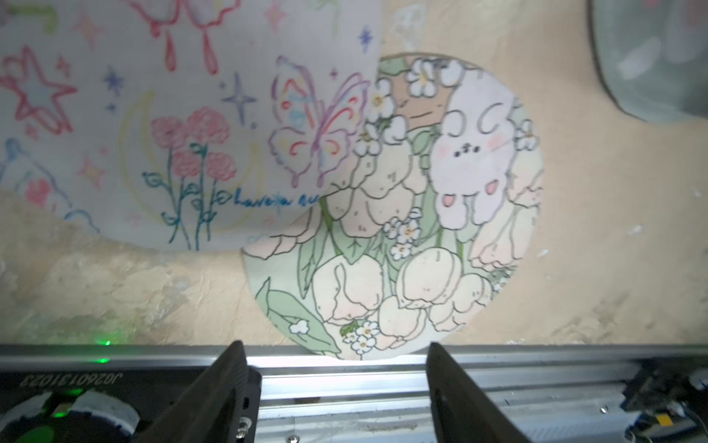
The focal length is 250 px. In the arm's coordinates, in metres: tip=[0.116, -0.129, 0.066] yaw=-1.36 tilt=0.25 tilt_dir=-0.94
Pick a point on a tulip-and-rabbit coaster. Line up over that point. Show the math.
Tulip-and-rabbit coaster: at (402, 230)
Spot straight below the gripper: (324, 271)
Error right in the image ≈ 0.047 m
Error up in the image ≈ 0.021 m
Image right, in the arm's axes = (cos(yaw), sin(yaw)) = (cos(-1.36), sin(-1.36)) = (0.209, -0.978)
Image up, in the arm's axes = (-sin(yaw), cos(yaw)) = (0.978, 0.209)
Move = error right × image right + error up × image up = 0.047 × (0.209, -0.978) + 0.021 × (0.978, 0.209) = (0.030, -0.042) m
New position = tip + move = (0.116, -0.129) + (0.030, -0.042) = (0.146, -0.171) m
Distance to move = √(0.030² + (-0.042)²) = 0.052 m
Lined up before the move (within 0.02 m)? 0.052 ≥ 0.02, so no
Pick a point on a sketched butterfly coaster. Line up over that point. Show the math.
Sketched butterfly coaster: at (153, 114)
Spot straight below the gripper: (324, 271)
Error right in the image ≈ -0.069 m
Error up in the image ≈ 0.081 m
Image right, in the arm's axes = (cos(yaw), sin(yaw)) = (cos(-1.36), sin(-1.36)) = (0.209, -0.978)
Image up, in the arm's axes = (-sin(yaw), cos(yaw)) = (0.978, 0.209)
Move = error right × image right + error up × image up = -0.069 × (0.209, -0.978) + 0.081 × (0.978, 0.209) = (0.065, 0.084) m
New position = tip + move = (0.116, -0.129) + (0.065, 0.084) = (0.181, -0.045) m
Distance to move = √(0.065² + 0.084²) = 0.106 m
Lined up before the move (within 0.02 m)? 0.106 ≥ 0.02, so no
